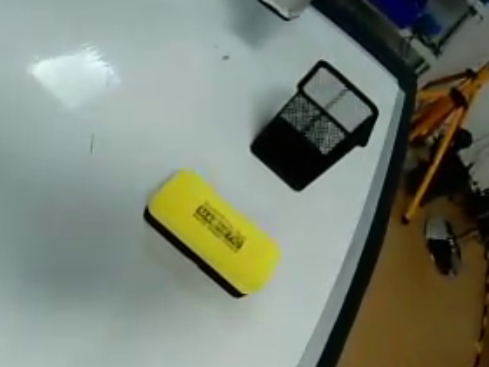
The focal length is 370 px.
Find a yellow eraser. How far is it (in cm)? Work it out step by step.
Pixel: (185, 210)
Endpoints: (161, 189), (267, 280)
Apparent size = sqrt((267 - 161)^2 + (280 - 189)^2) = 140 px
Real size ≈ 11.1 cm
Distance = focal length * real size / apparent size = 370 * 11.1 / 140 = 29.3 cm
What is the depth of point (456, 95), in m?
1.38
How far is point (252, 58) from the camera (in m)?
0.44
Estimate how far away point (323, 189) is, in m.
0.39
